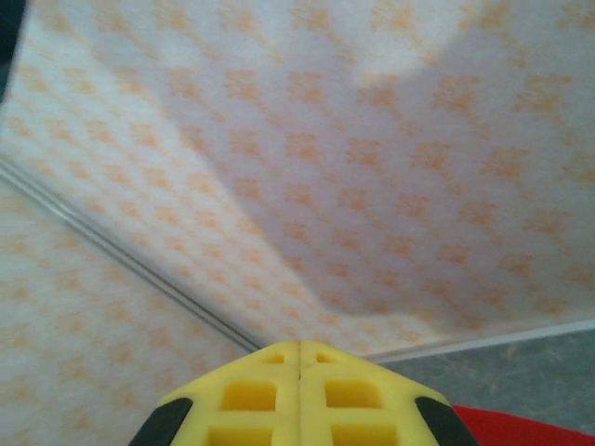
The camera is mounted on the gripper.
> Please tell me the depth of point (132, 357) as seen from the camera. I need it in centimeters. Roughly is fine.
82cm
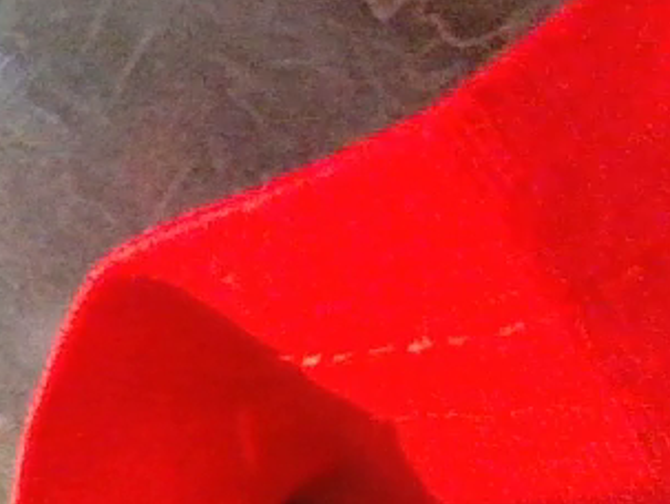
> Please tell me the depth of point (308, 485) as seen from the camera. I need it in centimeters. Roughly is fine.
8cm
